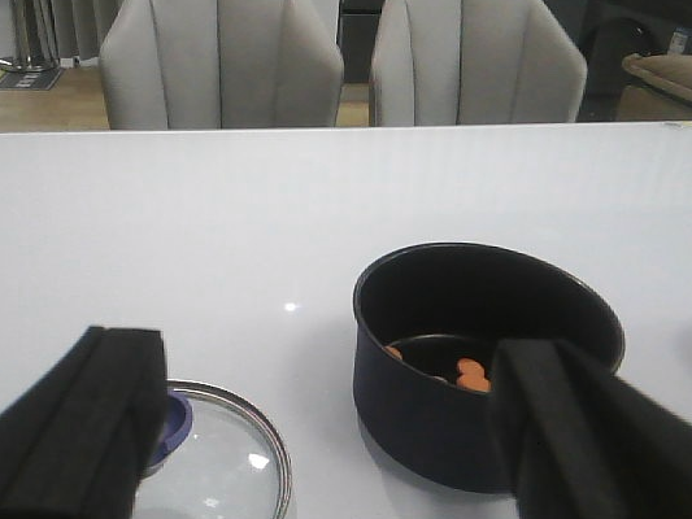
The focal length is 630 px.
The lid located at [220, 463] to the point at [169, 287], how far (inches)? ~8.1 in
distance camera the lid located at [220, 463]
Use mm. ~407 mm
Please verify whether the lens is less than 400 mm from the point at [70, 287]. no
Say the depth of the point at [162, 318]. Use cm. ~52.8 cm
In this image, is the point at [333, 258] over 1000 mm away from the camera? no
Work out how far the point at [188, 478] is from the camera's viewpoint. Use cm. ~39.7 cm
